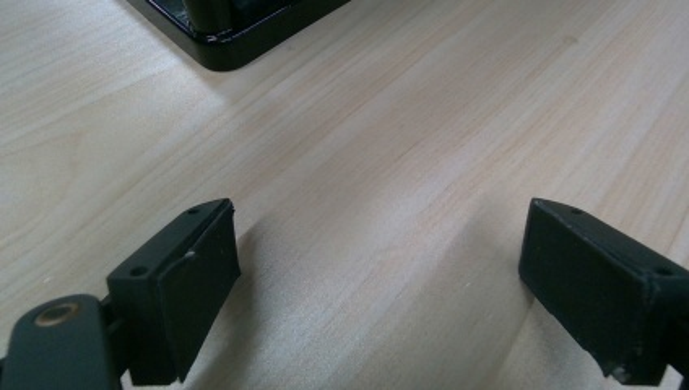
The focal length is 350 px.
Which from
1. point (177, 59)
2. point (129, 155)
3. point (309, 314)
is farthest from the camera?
point (177, 59)

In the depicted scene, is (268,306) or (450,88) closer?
(268,306)

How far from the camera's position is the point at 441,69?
14.1 cm

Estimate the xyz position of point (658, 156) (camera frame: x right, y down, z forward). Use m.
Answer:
(0.109, -0.013, 0.122)

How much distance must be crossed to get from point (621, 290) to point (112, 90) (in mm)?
165

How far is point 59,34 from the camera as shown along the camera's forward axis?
148 mm

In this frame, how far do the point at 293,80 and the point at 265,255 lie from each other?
0.07 meters

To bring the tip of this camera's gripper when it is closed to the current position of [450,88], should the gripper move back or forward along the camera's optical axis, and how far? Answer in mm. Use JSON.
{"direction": "forward", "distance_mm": 22}

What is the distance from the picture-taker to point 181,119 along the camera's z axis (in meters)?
0.13

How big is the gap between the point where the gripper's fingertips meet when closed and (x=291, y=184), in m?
0.03

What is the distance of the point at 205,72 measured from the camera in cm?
13.8

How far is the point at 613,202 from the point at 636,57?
0.248 feet

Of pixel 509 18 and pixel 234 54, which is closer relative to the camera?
pixel 234 54

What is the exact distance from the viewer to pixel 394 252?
105mm

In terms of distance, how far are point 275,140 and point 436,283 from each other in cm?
7.1

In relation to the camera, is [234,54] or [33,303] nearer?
[33,303]

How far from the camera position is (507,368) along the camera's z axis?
3.55 inches

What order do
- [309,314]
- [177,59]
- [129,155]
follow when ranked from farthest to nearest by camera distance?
[177,59], [129,155], [309,314]

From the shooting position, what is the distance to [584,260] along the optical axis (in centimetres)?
6.9

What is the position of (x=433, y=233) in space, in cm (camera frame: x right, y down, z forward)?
(2.7, 1.2, 10.8)

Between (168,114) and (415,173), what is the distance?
0.09m

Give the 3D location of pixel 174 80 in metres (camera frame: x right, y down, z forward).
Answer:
(-0.066, -0.045, 0.137)

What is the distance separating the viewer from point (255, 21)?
5.24 inches

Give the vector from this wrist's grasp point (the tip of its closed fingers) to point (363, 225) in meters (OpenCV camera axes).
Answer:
(-0.004, 0.002, -0.005)

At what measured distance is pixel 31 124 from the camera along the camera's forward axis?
0.13m

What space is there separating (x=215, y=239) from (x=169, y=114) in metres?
0.07

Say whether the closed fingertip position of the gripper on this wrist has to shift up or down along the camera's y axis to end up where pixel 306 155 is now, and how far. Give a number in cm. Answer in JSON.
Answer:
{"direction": "up", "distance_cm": 2.1}
